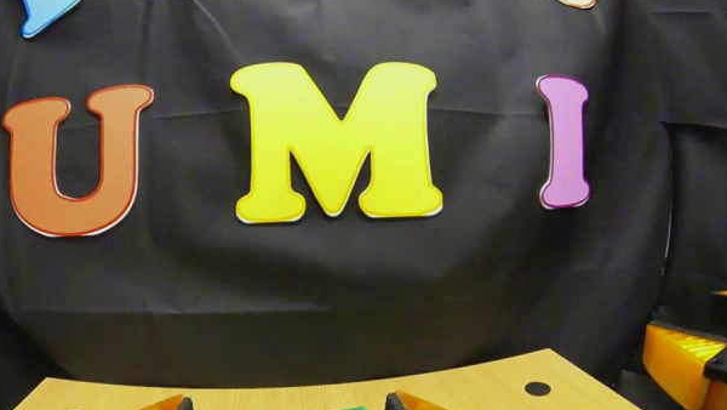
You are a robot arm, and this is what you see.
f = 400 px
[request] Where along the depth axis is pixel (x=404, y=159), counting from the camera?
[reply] 63.2cm
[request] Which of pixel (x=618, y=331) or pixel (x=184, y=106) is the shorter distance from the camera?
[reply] pixel (x=184, y=106)
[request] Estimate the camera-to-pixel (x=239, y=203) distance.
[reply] 58.0cm
